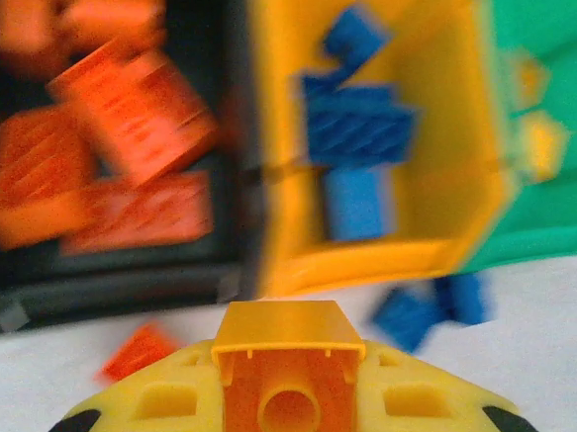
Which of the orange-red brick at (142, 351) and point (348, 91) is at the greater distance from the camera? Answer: point (348, 91)
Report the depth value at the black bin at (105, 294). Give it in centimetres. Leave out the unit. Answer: 16.7
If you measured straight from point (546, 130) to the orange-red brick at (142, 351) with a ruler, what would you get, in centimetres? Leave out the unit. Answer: 29.2
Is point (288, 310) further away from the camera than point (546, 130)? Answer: No
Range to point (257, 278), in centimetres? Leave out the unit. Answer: 18.0
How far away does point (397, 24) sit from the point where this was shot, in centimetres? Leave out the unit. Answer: 25.0
